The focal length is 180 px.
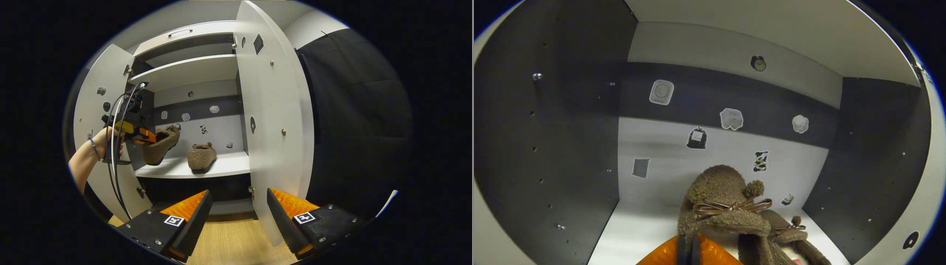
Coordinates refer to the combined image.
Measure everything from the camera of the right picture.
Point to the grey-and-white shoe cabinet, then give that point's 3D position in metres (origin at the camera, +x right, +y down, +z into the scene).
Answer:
(547, 138), at (-0.138, -0.001, 0.101)

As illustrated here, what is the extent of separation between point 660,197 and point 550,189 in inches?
12.24

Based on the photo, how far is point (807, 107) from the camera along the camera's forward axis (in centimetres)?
39.2

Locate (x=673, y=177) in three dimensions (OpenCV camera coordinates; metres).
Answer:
(-0.083, 0.116, 0.377)

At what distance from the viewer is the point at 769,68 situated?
347 millimetres

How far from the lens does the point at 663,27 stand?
0.922 ft

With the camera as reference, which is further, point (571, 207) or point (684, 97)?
point (684, 97)

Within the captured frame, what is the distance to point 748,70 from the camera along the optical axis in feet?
1.118

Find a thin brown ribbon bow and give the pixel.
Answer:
(733, 208)

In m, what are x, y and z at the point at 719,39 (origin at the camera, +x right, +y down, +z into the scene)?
(0.026, -0.219, 0.310)

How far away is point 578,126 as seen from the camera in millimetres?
160

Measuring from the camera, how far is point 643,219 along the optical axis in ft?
1.049

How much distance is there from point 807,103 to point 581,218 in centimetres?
52.5

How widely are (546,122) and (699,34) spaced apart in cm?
31.7

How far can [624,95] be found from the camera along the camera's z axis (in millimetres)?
305

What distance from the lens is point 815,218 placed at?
0.389m

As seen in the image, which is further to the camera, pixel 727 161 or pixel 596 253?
pixel 727 161

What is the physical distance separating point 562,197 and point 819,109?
554mm

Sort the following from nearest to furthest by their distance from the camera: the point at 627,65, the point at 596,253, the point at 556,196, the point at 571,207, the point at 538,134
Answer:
the point at 538,134 → the point at 556,196 → the point at 571,207 → the point at 596,253 → the point at 627,65
